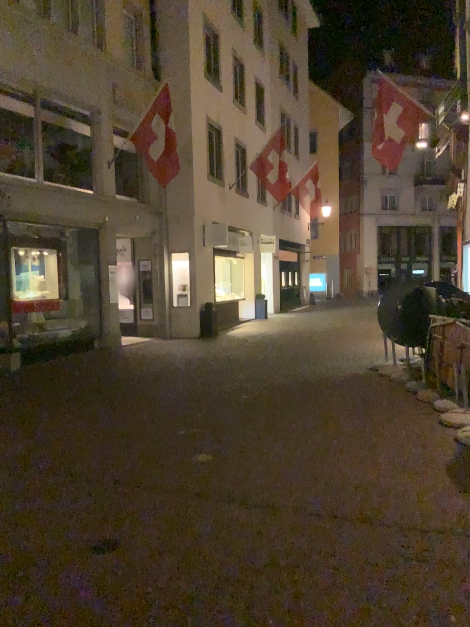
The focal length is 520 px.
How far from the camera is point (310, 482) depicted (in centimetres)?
364

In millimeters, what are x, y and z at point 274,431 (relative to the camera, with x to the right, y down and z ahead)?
(373, 1155, 4852)

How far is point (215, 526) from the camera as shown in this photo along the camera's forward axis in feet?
10.3

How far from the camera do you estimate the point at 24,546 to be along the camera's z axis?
3.14 metres

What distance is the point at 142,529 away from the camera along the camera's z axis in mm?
3211

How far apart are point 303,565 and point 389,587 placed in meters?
0.44

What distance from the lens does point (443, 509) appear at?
306 centimetres

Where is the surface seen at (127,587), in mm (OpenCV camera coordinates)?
(-536, 1412, 2627)

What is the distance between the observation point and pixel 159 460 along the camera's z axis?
14.4 ft

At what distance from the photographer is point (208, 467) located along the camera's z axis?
4105mm

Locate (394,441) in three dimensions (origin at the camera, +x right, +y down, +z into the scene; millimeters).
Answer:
(1316, 1103, 4297)

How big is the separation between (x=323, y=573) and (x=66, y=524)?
5.64 feet

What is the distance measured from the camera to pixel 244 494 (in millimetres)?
3551

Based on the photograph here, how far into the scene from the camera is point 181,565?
2.77 meters
